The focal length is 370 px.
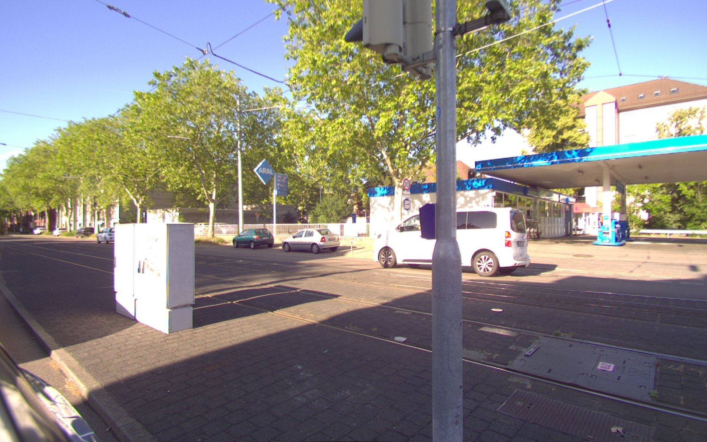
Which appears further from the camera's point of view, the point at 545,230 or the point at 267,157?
the point at 267,157

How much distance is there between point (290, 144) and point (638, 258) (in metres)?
18.2

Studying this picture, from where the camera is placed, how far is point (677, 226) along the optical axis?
138 ft

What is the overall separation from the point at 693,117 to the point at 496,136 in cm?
3810

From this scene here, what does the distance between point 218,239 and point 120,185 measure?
24.3 m

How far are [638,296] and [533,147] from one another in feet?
196

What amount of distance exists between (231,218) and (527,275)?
4532 cm

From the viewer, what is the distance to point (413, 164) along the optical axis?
21.4 m

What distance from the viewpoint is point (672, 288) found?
8180 mm

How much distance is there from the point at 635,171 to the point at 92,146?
159 feet

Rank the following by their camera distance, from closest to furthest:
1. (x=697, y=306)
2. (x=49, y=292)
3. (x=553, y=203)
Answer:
(x=697, y=306)
(x=49, y=292)
(x=553, y=203)

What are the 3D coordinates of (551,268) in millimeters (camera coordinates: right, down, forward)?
(5339, 1240, 9648)

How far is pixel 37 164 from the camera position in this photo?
6029cm

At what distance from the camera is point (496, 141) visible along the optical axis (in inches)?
811

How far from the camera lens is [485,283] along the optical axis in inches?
337

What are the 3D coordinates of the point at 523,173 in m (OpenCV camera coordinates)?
(11.59, -2.97, 24.25)

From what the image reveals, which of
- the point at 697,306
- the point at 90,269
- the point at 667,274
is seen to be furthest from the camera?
the point at 90,269

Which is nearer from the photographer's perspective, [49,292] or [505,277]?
[49,292]

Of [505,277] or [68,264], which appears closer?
[505,277]

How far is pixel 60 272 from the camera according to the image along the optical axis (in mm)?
11669

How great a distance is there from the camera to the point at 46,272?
11.8 m

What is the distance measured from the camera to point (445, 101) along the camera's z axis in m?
1.95

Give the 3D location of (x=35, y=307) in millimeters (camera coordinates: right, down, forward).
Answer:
(-5532, 1501, 6515)
